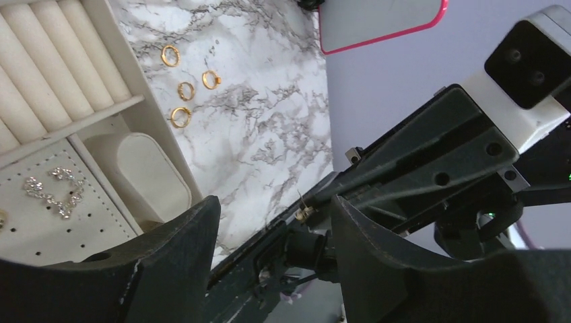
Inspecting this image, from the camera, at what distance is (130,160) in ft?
0.578

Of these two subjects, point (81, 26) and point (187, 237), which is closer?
point (187, 237)

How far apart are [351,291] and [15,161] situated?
0.531ft

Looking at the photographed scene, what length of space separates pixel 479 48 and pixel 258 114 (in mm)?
460

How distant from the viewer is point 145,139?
7.22 inches

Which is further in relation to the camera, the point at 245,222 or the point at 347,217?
the point at 245,222

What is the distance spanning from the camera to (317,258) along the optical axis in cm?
46.7

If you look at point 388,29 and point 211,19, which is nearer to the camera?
point 211,19

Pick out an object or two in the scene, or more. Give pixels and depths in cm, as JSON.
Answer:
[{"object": "marbled worktop", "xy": [269, 108], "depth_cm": 47.0}]

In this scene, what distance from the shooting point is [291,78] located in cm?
53.2

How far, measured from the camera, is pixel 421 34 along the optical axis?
60.0cm

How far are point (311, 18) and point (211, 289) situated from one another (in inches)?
21.02

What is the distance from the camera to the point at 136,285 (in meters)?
0.065

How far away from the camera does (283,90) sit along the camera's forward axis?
0.503m

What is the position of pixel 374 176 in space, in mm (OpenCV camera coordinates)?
(51, 7, 173)

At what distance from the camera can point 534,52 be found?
161 mm

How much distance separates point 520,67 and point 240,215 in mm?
341

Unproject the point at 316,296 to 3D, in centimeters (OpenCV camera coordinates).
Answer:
(6.4, 29.6, 65.2)
